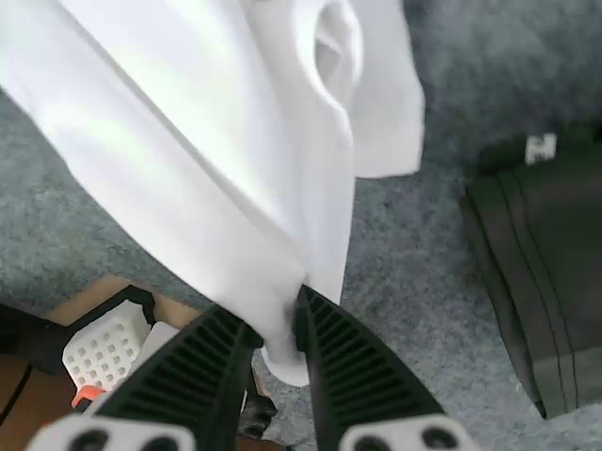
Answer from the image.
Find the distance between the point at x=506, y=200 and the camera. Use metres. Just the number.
0.168

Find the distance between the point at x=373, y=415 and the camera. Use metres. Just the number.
0.082

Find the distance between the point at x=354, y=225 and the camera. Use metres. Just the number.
0.206

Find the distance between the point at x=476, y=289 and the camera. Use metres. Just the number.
0.220

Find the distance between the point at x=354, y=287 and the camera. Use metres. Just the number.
0.225

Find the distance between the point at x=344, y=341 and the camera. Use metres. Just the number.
0.104

